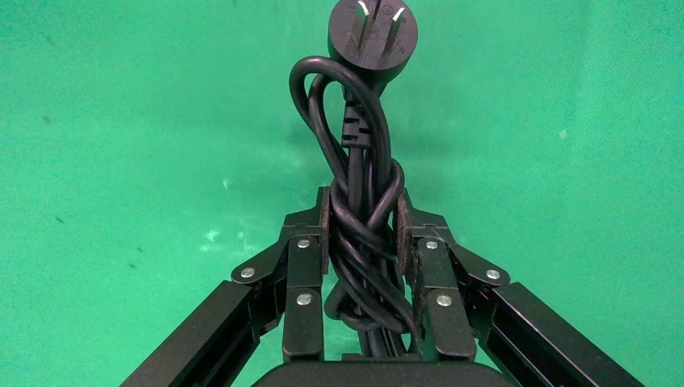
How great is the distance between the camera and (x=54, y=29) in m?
0.189

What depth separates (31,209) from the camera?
0.200 meters

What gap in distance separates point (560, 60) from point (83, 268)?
29.8 centimetres

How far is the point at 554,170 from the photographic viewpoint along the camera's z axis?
199 mm

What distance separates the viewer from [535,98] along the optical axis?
0.195m

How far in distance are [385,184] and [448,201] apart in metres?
0.065

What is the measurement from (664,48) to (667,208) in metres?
0.091

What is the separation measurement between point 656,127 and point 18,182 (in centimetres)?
36.5

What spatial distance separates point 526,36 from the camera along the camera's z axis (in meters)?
0.192

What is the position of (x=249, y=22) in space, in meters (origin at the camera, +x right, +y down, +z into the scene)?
(-0.051, -0.096, 0.191)

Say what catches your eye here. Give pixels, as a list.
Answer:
- power cord [355,137]

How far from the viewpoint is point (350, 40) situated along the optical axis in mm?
134

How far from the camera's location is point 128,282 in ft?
0.676

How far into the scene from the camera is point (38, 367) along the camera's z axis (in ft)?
0.697

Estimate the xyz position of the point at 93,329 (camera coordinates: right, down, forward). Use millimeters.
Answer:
(-151, 79, 210)
